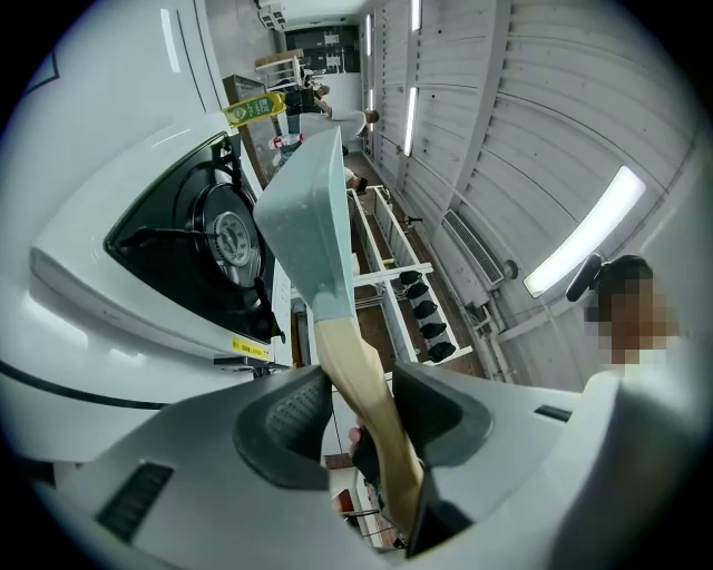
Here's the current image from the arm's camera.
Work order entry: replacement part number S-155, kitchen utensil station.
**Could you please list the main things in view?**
Spatula, gas stove, gripper jaws, yellow bottle, ceiling lights, people

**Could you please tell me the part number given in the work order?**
The part number is S-155.

**the spot at (407, 149) vs the spot at (313, 206), which is further away**
The spot at (407, 149).

**How far are the spot at (456, 337) and the black burner at (228, 241) from each other in cm?**
250.4 cm.

**What distance separates the black burner at (228, 241) from the camera in cm?**
16.5 cm.

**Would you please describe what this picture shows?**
A gripper holds a pale blue spatula by its wooden end beside a gas stove, in a large white-walled room with a few people in it.

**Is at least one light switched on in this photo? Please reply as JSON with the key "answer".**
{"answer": "yes"}

